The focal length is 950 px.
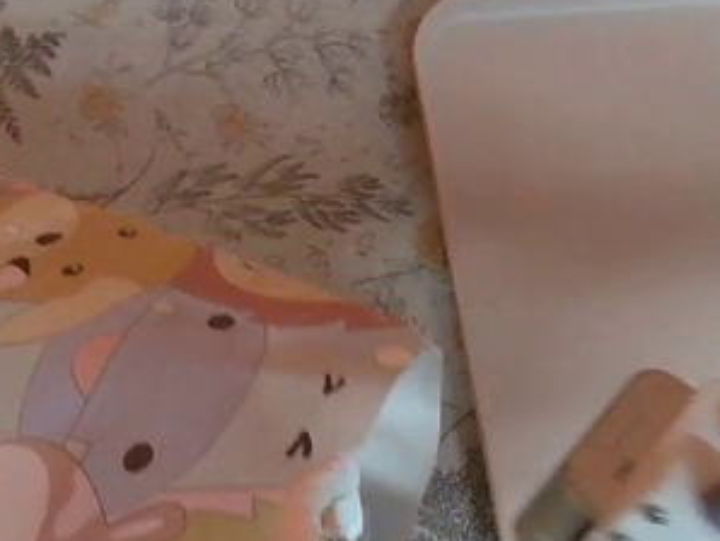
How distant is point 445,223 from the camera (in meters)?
0.407

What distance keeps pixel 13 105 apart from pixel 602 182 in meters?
0.255

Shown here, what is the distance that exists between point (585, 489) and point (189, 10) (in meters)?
0.328

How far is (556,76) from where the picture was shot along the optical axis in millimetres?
444

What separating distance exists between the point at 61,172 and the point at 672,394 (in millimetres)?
290

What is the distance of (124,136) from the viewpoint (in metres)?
0.400

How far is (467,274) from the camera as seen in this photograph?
0.403 meters

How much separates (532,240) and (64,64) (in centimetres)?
21.3

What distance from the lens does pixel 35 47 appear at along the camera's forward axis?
1.335 ft

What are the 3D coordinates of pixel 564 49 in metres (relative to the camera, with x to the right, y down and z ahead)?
(0.091, -0.098, 0.449)

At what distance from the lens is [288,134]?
0.414 meters

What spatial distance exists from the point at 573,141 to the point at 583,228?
0.041 m

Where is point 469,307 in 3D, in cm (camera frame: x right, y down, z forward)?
(4.5, 1.6, 39.8)

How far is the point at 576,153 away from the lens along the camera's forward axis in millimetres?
432

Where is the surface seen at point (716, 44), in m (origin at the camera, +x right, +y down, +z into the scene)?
(0.163, -0.102, 0.464)

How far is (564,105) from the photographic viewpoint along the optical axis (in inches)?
17.29

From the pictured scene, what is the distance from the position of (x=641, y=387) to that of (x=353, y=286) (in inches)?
8.87

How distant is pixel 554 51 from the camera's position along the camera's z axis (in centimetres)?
44.7
